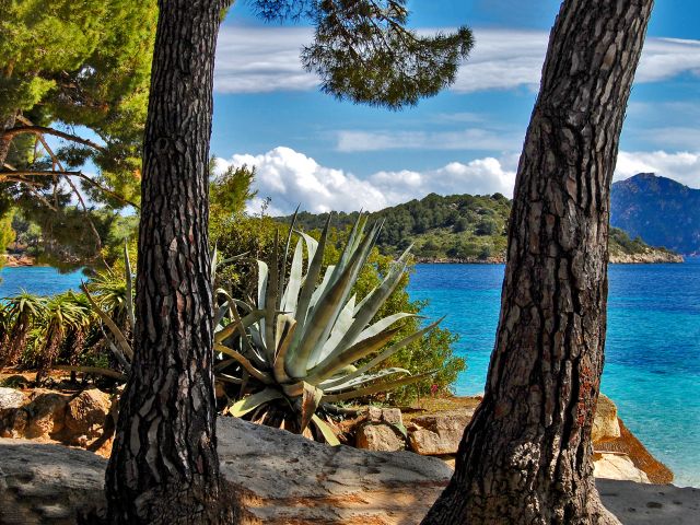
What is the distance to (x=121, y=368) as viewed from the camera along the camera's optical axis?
6.05 meters

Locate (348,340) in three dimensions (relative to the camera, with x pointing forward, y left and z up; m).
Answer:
(5.60, 0.01, -0.57)

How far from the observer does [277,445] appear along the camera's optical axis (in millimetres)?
4035

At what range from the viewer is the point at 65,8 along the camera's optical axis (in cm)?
953

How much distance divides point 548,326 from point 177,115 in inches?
63.1

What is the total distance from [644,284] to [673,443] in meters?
48.8

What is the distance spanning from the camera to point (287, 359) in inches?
210

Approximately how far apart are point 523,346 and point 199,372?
4.01 ft

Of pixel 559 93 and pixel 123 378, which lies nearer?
pixel 559 93

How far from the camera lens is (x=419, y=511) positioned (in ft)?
11.1

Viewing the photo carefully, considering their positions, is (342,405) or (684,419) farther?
(684,419)

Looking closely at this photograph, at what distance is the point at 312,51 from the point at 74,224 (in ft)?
22.2

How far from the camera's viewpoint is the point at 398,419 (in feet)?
18.4

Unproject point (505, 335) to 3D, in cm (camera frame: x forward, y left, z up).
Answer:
(267, -54, -25)

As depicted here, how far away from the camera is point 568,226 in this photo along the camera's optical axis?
260cm

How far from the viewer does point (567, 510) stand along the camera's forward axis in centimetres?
271

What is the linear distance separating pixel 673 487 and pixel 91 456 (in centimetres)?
297

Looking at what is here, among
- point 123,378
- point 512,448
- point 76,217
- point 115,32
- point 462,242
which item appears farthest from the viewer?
point 462,242

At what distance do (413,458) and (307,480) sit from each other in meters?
0.68

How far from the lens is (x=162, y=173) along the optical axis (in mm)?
2957

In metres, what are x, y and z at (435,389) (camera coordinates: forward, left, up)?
(8.24, -0.93, -1.37)

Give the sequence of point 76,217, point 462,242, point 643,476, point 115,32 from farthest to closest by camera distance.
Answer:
point 462,242 > point 76,217 > point 115,32 > point 643,476
